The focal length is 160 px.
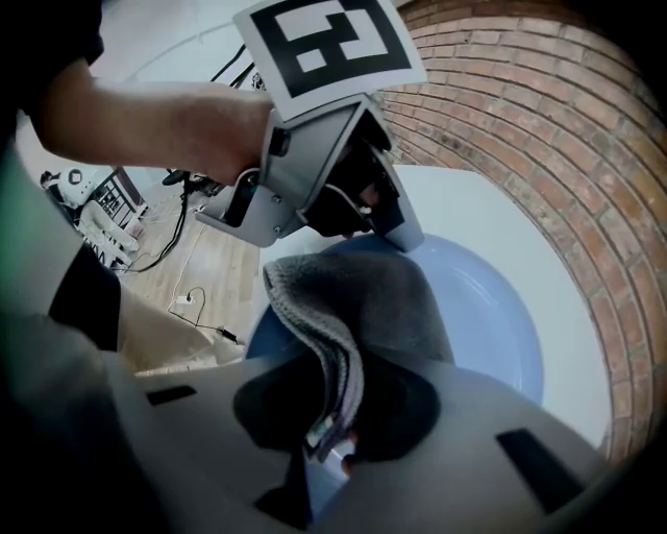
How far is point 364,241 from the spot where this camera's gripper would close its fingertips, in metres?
0.087

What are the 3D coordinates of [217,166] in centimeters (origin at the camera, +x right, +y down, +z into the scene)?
(-7.2, -5.9, 7.1)

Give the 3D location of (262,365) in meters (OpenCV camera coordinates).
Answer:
(-0.037, 0.049, 0.064)

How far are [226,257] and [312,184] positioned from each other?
1439mm

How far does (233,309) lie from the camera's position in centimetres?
93.2

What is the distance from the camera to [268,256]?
176mm

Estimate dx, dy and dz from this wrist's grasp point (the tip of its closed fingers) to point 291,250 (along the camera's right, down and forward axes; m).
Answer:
(-0.047, -0.069, 0.072)

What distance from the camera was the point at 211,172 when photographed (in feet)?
0.244

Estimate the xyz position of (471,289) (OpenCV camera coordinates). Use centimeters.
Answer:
(13.6, 2.5, 13.1)

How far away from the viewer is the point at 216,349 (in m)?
0.438

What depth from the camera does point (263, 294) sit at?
149 millimetres

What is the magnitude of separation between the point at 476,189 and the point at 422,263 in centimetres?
35.6

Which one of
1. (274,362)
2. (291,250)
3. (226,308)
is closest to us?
(274,362)

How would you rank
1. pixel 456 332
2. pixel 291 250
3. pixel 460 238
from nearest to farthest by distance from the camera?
1. pixel 456 332
2. pixel 291 250
3. pixel 460 238

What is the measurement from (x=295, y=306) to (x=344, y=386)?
0.056 meters

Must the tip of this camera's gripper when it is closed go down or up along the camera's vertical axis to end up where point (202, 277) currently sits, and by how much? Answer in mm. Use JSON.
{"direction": "down", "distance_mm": 57}

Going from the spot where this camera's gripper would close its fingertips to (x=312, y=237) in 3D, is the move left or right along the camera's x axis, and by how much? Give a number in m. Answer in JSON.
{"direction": "left", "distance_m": 0.024}

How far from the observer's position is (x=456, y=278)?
13.8 cm

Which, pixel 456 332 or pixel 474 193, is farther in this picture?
pixel 474 193

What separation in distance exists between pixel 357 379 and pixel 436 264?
0.423 feet

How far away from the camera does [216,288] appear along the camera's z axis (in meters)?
1.017

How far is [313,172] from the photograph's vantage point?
6.2 centimetres

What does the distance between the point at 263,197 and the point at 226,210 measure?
0.116 feet

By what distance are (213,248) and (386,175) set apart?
1654mm

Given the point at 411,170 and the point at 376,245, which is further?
the point at 411,170

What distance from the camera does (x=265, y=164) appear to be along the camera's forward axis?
0.057 m

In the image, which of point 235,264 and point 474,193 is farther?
point 235,264
